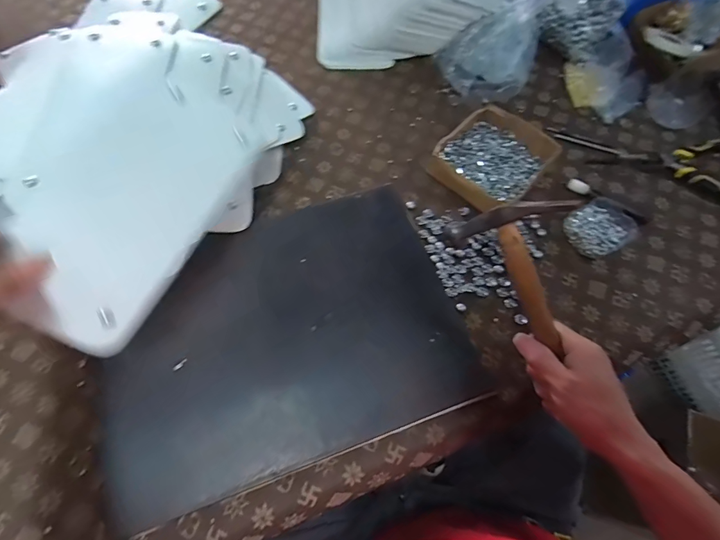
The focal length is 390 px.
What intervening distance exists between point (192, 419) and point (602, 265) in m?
0.52

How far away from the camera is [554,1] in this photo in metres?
0.59

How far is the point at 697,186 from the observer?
54.4 centimetres

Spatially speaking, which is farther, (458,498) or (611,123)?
(611,123)

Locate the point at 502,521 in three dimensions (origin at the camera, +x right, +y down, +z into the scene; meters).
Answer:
(0.174, 0.307, 0.478)

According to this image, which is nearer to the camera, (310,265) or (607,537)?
(310,265)

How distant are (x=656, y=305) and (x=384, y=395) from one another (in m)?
0.35

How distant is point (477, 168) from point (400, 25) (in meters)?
0.25

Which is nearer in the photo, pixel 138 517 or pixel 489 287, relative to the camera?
pixel 138 517

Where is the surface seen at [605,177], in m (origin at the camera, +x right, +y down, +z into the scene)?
(0.350, -0.132, 0.557)

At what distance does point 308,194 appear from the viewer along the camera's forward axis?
533 mm

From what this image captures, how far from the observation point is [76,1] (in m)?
0.68

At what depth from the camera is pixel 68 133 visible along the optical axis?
0.44 meters

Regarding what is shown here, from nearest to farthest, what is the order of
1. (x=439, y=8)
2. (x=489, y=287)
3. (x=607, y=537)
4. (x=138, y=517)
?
(x=138, y=517)
(x=489, y=287)
(x=439, y=8)
(x=607, y=537)

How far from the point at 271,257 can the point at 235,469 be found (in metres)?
0.24

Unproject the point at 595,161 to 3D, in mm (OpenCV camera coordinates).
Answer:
(343, -158, 569)

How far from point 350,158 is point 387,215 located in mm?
109

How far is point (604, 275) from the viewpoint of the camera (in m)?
0.49

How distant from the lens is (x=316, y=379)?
0.43 m

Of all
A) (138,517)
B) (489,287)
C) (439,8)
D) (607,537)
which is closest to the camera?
(138,517)

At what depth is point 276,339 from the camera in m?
0.44

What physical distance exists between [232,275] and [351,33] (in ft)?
1.39

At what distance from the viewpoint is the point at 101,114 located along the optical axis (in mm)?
457
